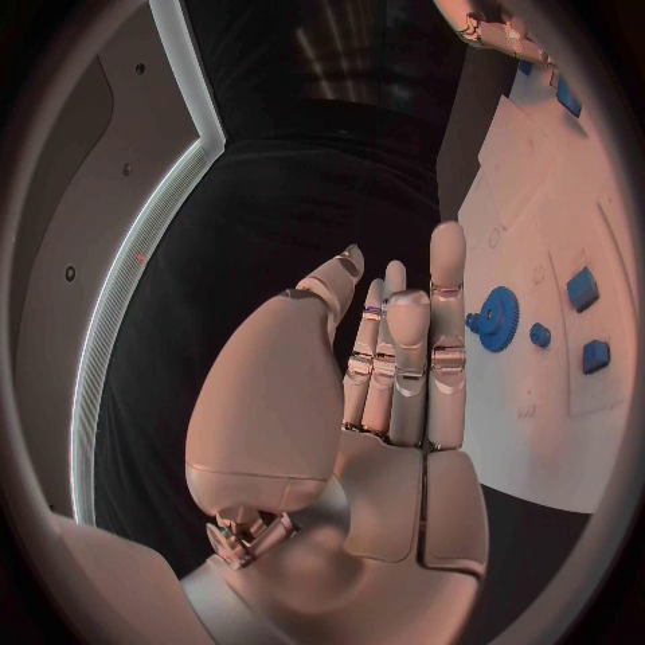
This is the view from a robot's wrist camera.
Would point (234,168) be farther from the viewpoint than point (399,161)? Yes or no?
Yes.
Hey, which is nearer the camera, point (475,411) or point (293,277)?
Point (475,411).
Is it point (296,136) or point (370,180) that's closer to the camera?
Point (370,180).
